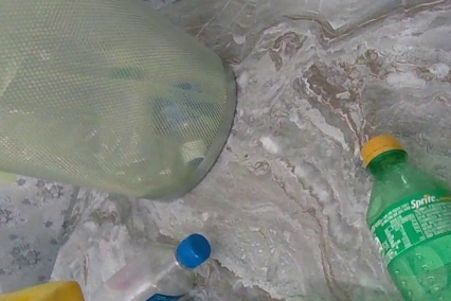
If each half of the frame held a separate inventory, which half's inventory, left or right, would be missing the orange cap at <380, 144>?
left

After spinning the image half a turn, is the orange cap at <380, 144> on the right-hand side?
no

